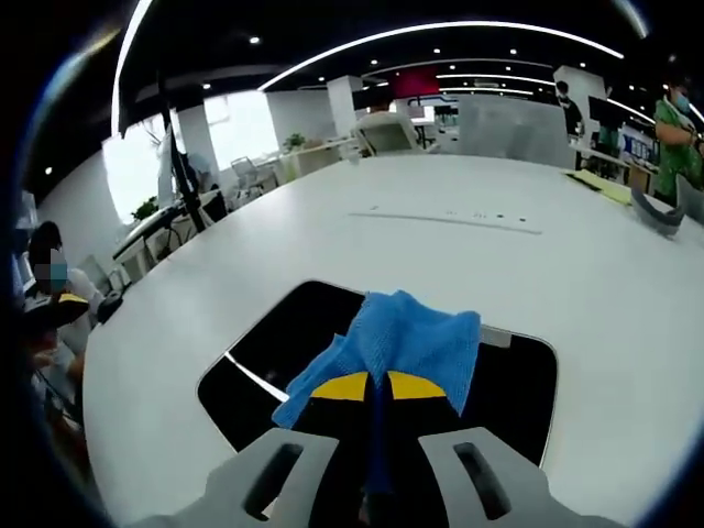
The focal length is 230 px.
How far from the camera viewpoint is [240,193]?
3.649 meters

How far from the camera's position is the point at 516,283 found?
17.7cm

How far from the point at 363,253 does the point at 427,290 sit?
0.317 ft

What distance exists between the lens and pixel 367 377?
102mm

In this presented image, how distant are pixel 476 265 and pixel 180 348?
318 mm

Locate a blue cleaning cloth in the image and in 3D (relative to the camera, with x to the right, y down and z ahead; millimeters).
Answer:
(409, 343), at (25, 42, 124)

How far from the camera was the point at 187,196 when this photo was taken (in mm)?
595

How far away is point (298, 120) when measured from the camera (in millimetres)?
4607

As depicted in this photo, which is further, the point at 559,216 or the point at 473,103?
the point at 473,103

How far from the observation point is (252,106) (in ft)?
12.007

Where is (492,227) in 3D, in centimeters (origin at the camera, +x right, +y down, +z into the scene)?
(16.4, -5.5, 26.4)

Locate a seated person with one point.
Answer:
(76, 334)

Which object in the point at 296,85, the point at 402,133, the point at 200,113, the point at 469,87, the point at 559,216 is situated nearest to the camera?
the point at 559,216

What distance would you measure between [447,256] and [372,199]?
0.237 metres

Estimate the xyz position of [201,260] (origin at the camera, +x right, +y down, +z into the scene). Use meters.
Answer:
(-0.305, -0.018, 0.356)

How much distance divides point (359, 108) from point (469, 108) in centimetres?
321.4

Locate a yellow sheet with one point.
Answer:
[613,191]

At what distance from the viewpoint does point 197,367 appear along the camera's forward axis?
156mm

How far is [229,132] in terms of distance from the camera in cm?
349.1

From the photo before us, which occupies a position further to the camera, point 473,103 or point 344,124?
point 344,124

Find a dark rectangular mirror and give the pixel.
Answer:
[275, 352]
